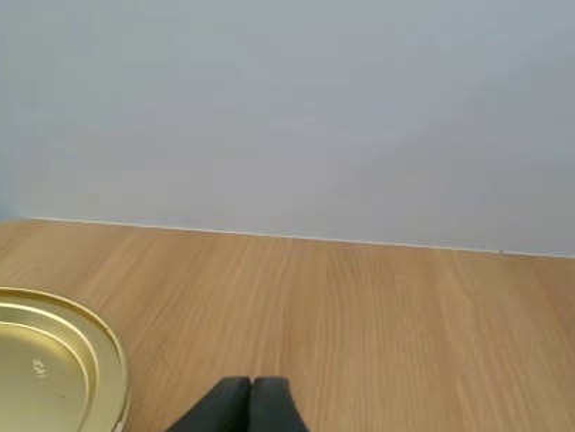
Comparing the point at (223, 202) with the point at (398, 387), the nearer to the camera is the point at (398, 387).
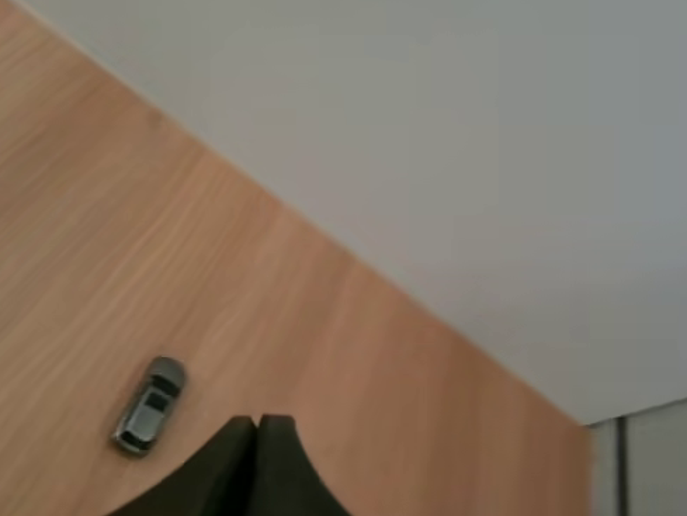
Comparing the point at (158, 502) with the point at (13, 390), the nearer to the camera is the point at (158, 502).
